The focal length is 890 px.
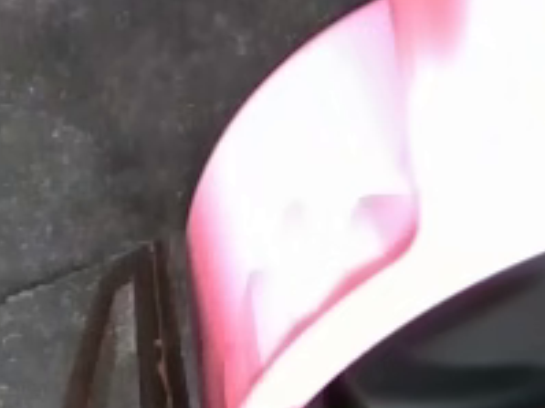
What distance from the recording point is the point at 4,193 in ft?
0.377

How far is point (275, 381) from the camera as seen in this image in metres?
0.060

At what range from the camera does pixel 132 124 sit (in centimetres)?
11.3

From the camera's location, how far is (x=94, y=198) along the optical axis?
0.118 m

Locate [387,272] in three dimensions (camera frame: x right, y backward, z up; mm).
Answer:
(7, -57, -4)

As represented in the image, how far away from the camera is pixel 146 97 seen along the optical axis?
111mm

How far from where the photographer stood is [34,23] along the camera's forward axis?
0.102 m

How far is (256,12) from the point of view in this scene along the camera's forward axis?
0.353 ft

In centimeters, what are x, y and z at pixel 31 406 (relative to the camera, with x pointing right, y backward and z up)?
(-4.0, -14.0, -3.3)

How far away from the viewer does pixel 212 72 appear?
0.111 m

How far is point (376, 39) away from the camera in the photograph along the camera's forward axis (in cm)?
10.7
